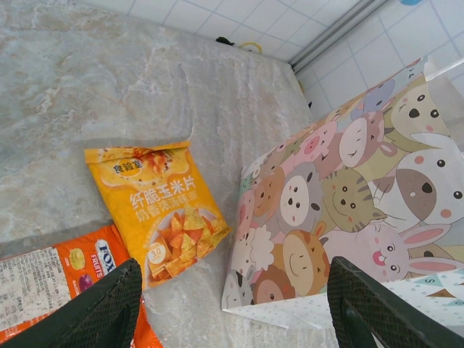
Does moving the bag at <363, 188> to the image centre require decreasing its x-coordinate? yes
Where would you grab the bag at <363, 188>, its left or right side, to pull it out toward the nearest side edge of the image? right
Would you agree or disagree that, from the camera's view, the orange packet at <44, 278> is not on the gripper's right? agree
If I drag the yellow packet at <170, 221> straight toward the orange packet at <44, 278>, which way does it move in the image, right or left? left
